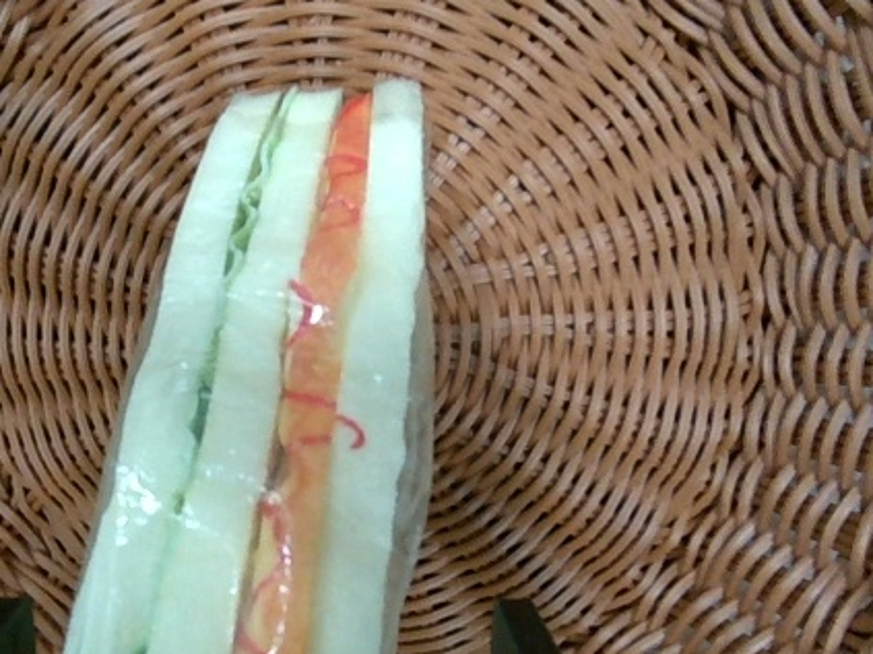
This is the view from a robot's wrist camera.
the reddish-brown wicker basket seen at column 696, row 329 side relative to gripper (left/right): right
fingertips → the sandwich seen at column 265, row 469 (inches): 2
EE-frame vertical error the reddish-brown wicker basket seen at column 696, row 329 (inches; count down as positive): -2
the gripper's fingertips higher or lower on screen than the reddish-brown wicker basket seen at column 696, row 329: lower
